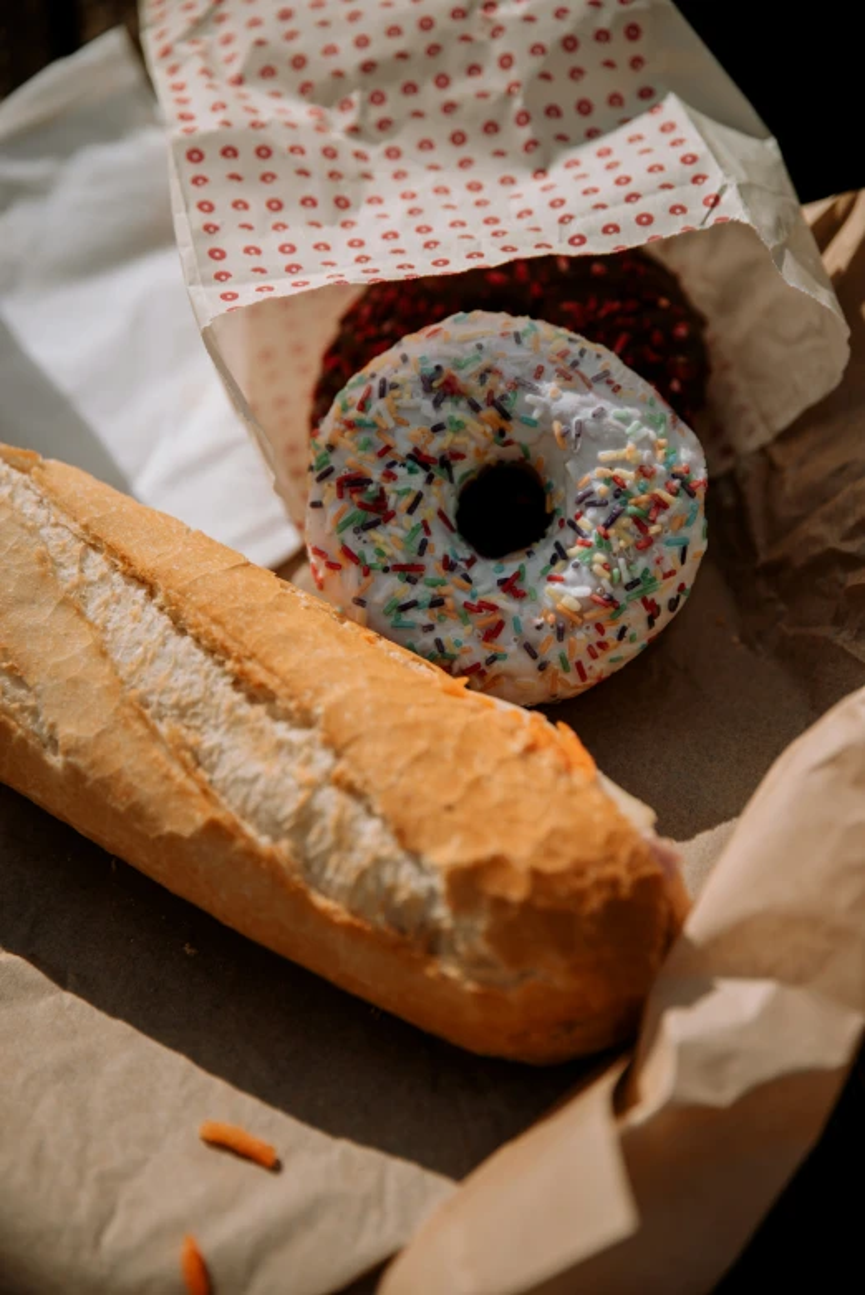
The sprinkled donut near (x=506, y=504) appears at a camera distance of 39 centimeters.
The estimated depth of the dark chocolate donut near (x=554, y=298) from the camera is 40 centimeters.
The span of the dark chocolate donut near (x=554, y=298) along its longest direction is 9 centimeters.
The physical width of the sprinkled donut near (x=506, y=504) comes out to 9 centimeters.
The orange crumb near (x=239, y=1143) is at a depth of 32 centimeters.
